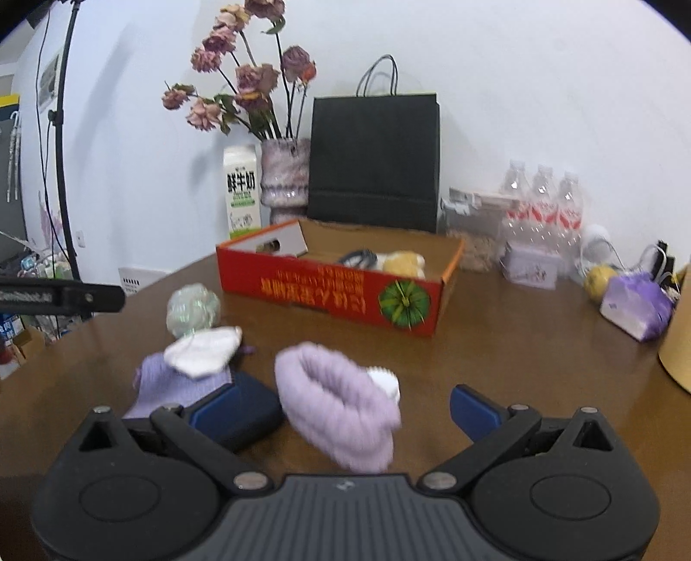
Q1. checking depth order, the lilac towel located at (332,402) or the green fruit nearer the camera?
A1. The lilac towel

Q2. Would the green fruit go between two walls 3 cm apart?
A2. No

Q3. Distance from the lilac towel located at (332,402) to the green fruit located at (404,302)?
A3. 18.4 cm

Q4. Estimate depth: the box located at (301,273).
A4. 39.0 cm

